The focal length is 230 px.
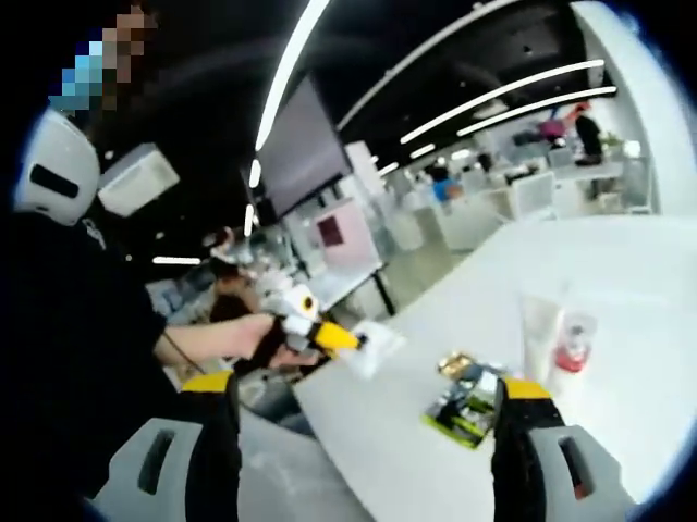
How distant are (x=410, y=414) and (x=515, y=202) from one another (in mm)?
1655

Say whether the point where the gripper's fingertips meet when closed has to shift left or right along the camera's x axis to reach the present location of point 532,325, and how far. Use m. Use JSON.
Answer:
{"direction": "right", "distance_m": 0.172}

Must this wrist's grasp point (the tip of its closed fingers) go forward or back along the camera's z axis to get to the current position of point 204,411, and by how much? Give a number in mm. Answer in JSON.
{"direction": "back", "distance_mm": 65}

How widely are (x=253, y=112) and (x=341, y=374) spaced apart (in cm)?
298.2

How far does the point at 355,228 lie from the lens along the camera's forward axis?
2.523 feet

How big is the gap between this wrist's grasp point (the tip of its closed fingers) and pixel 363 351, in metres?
0.131

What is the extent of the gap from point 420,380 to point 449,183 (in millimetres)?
2940

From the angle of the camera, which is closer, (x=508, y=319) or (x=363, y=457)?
(x=363, y=457)

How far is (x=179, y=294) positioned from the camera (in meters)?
4.429

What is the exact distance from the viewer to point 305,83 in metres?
0.496

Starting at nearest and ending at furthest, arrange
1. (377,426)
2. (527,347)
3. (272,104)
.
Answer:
(527,347), (377,426), (272,104)

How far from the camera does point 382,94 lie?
2823 millimetres

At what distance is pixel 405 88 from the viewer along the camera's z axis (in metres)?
2.765

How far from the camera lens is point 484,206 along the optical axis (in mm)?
2296

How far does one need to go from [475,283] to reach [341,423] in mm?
533

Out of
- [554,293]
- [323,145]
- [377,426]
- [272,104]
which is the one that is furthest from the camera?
[272,104]

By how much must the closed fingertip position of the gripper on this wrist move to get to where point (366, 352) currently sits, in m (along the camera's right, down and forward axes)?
(-0.007, 0.036, 0.122)

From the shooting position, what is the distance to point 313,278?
0.992m

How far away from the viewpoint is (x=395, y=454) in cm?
26.3

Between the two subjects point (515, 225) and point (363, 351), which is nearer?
point (363, 351)

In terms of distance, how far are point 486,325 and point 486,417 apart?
24.0 centimetres

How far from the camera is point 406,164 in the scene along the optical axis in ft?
17.062

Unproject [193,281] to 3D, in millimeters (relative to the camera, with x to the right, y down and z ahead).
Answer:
(-4205, 218, 4628)

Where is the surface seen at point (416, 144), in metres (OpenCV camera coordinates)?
(1.336, -3.182, 4.992)

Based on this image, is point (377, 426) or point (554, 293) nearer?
point (377, 426)

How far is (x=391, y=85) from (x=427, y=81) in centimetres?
63.5

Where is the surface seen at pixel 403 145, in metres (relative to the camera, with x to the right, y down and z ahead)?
(1.012, -3.153, 5.049)
